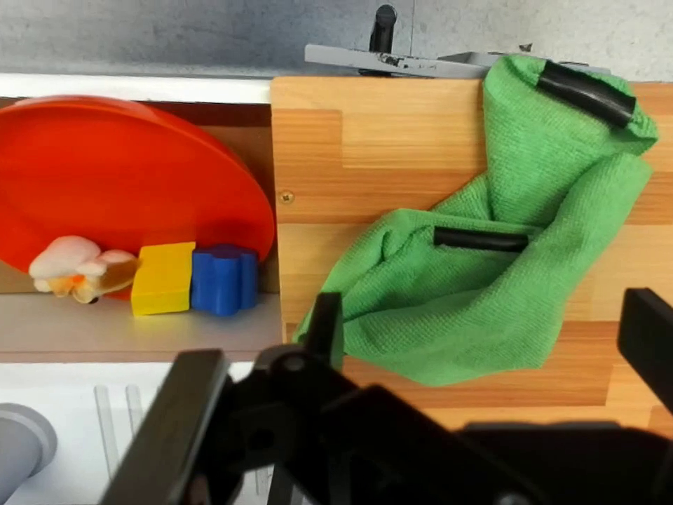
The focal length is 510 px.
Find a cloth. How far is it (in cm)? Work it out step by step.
Location: (544, 183)
Endpoints: (404, 376), (578, 70)
Span in the image = √((578 - 404)² + (376 - 70)²) = 352 px
True span ≈ 18.2 cm
Depth = focal length · true span / span in the image = 510 · 18.2 / 352 = 26.4 cm
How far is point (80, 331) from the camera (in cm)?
34.7
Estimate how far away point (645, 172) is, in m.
0.262
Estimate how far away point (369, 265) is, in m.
0.271
